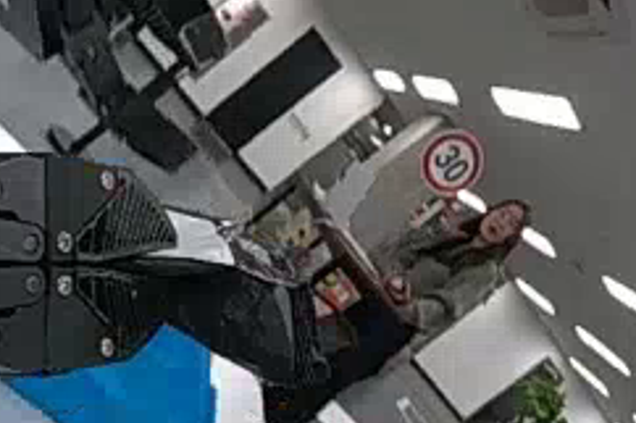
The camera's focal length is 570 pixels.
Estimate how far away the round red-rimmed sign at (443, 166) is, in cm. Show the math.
Real span ≈ 46.3 cm
Edges: (423, 178), (480, 146)
Span in the image = √((480 - 423)² + (178 - 146)²) = 65 px
Distance = focal length × real span / span in the image = 570 × 46.3 / 65 = 406.0 cm
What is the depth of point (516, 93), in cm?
446.9
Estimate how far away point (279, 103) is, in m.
7.281
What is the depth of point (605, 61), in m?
3.237
